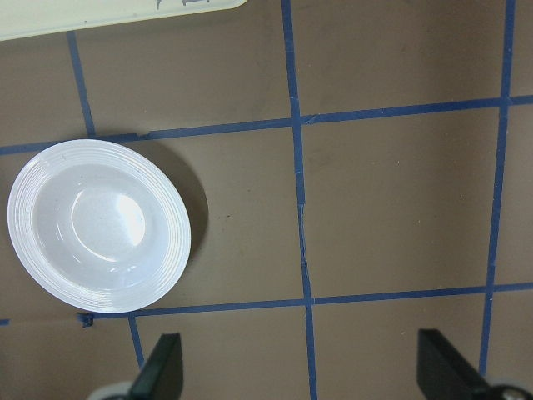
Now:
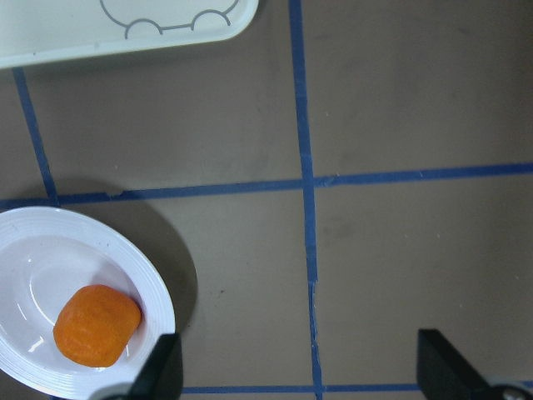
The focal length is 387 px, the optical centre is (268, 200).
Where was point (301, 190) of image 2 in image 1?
[290, 127]
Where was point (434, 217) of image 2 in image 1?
[394, 147]
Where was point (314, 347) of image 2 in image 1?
[303, 262]
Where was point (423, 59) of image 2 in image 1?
[379, 22]
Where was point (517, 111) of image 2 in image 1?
[450, 61]
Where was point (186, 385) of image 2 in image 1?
[197, 303]
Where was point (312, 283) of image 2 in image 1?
[301, 206]
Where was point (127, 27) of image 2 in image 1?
[159, 0]
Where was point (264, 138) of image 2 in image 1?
[262, 85]
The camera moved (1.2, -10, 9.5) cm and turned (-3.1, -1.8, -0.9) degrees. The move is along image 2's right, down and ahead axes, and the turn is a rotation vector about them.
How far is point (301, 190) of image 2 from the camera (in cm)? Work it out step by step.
In image 1: (290, 127)
Lens distortion: small
Corrected for the turn = (290, 127) rotated by (3.1, 1.8, 0.9) degrees = (304, 105)
Disparity in y = 105 - 190 = -85 px
Pixels from centre = 105 - 200 = -95 px
Depth = (focal length * move down - pixels from centre * move ahead) / disparity = (387 * (-10) - (-95) * 9.5) / (-85) = (-3870 - (-902.5)) / (-85) = -2967.5 / (-85) = 34.9 cm
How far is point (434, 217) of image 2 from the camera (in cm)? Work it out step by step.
In image 1: (394, 147)
Lens distortion: small
Corrected for the turn = (394, 147) rotated by (3.1, 1.8, 0.9) degrees = (410, 127)
Disparity in y = 127 - 217 = -90 px
Pixels from centre = 127 - 200 = -73 px
Depth = (focal length * move down - pixels from centre * move ahead) / disparity = (387 * (-10) - (-73) * 9.5) / (-90) = (-3870 - (-693.5)) / (-90) = -3176.5 / (-90) = 35.3 cm
